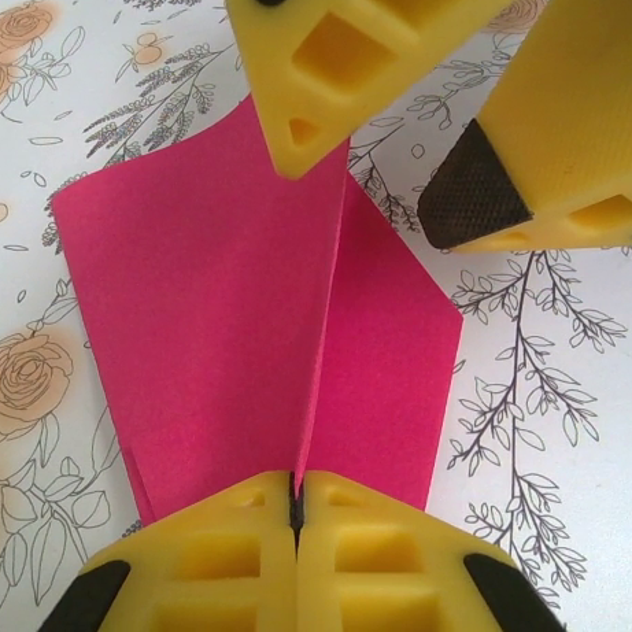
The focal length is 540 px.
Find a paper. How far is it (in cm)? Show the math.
Position in the image: (200, 254)
Edge pixels: (100, 371), (426, 276)
Size in the image = √((426 - 100)² + (371 - 276)²) = 340 px
True size ≈ 9.3 cm
Distance = focal length × true size / size in the image = 540 × 9.3 / 340 = 14.8 cm
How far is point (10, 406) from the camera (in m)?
0.14
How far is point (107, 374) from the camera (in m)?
0.14
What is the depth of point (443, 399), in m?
0.13
